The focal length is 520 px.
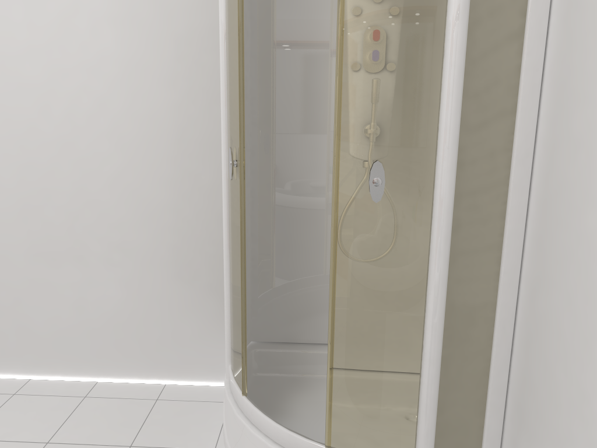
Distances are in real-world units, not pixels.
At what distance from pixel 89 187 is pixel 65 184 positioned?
108 millimetres

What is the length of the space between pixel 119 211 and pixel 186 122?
508 mm

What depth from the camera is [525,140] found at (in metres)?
1.32

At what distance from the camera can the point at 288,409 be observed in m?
2.10

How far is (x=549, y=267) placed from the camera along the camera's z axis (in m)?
1.23

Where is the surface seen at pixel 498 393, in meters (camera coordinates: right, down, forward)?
(0.57, 0.48, 1.47)

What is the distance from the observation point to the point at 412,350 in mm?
1433

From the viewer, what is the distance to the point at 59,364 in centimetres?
250

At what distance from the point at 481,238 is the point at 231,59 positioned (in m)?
0.96

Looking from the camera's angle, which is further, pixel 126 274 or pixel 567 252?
pixel 126 274

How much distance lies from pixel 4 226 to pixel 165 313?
2.73 feet

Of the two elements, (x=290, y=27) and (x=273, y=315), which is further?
(x=273, y=315)

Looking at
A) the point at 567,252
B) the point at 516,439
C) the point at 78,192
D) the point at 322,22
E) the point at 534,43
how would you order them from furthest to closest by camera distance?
the point at 78,192 > the point at 322,22 > the point at 516,439 > the point at 534,43 > the point at 567,252

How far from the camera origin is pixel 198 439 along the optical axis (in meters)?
2.07

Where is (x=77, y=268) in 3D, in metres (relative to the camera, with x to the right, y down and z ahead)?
(-1.02, 0.20, 2.39)

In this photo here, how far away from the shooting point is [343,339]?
4.81 feet

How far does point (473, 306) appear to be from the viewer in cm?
141

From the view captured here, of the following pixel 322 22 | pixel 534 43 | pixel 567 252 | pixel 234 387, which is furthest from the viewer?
pixel 322 22

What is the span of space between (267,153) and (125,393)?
129cm

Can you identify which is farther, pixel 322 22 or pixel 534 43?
pixel 322 22

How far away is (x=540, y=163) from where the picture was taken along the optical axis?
129 centimetres

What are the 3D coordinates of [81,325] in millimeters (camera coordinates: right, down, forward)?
(-1026, 479, 2450)

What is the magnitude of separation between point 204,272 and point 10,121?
1.07m
